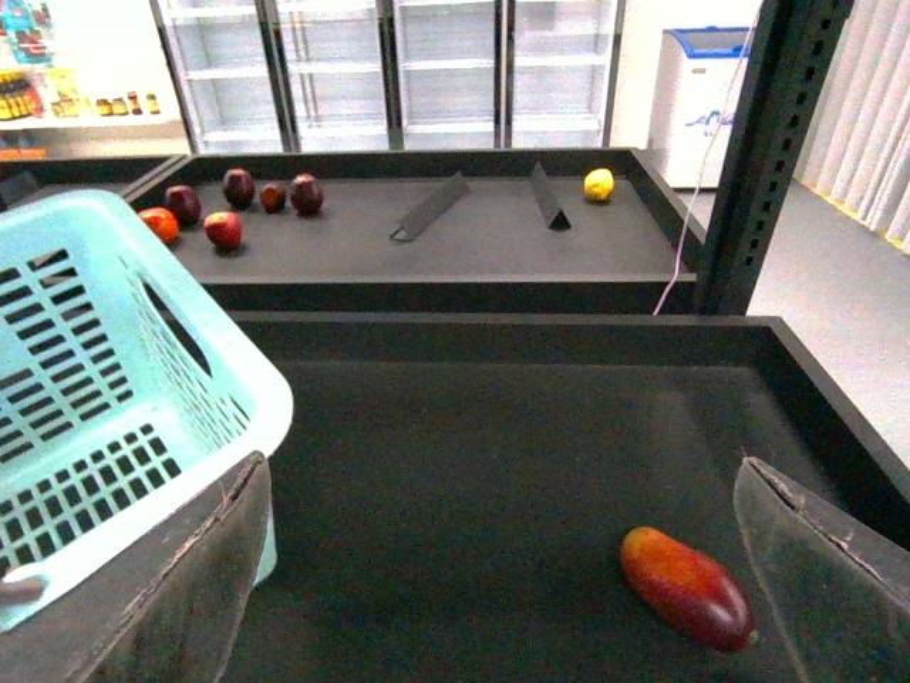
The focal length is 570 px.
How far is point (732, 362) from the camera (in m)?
0.798
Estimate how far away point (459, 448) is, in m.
0.680
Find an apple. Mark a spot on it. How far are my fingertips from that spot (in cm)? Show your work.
Where the fingertips would meet: at (499, 475), depth ~ 10.0 cm
Apple: at (221, 228), depth ~ 115.9 cm
Ahead = object depth - fingertip depth = 115.9 - 10.0 = 105.9 cm
Right of the fingertips ~ -48.9 cm
Down from the fingertips ~ -26.9 cm
Distance = sqrt(ahead**2 + right**2 + down**2) = sqrt(105.9**2 + (-48.9)**2 + (-26.9)**2) = 119.7 cm
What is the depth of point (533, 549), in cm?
55.7
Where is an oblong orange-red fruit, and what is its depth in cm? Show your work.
Position in the image: (686, 585)
Edge pixels: (667, 622), (705, 557)
Apparent size = sqrt((705 - 667)**2 + (622 - 557)**2) = 75 px
Physical size ~ 6.4 cm
Depth = focal length * physical size / apparent size = 570 * 6.4 / 75 = 48.6 cm
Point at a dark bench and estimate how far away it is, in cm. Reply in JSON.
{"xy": [539, 407], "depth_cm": 74.3}
